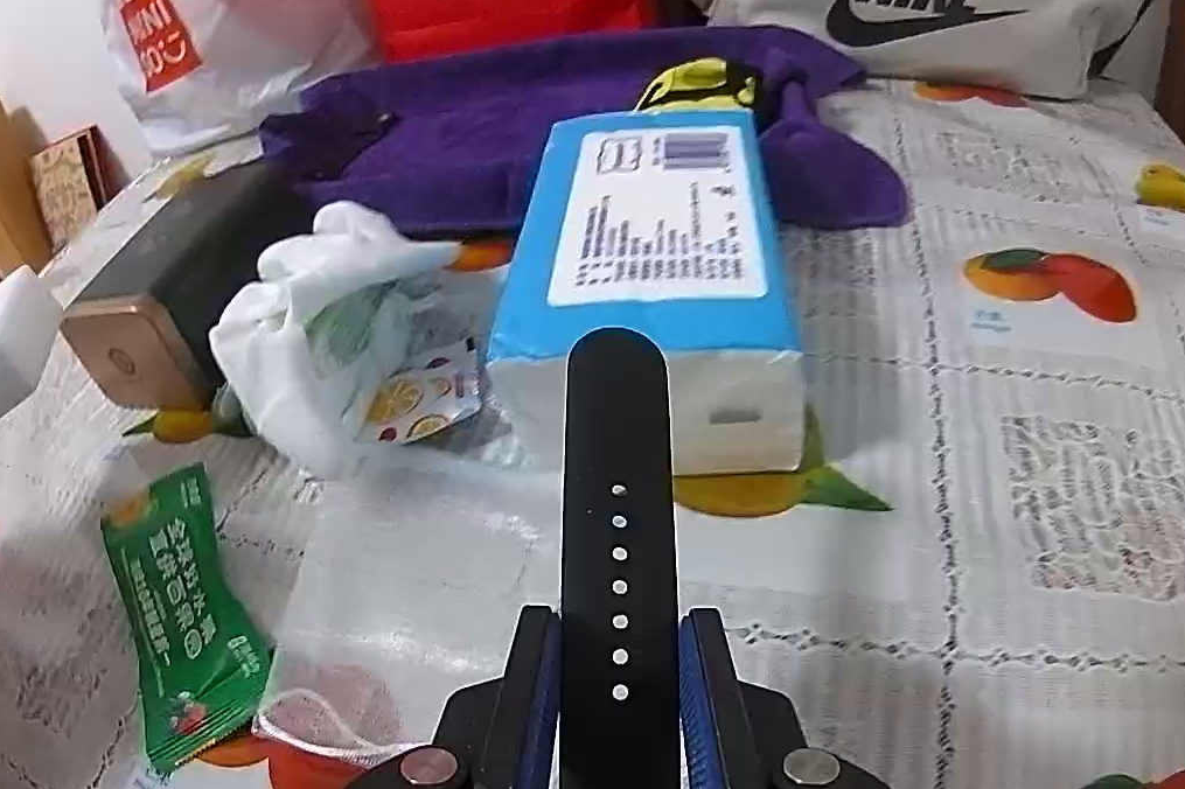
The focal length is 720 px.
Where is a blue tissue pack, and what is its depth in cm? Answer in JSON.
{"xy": [664, 260], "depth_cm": 21.4}
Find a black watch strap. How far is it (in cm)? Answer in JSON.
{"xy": [618, 587], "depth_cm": 12.2}
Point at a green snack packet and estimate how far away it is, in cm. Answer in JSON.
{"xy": [186, 611], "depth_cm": 21.2}
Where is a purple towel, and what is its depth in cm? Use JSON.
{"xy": [469, 119], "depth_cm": 45.2}
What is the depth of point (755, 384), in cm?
19.9
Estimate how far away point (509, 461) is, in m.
0.246
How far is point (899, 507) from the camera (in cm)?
21.2
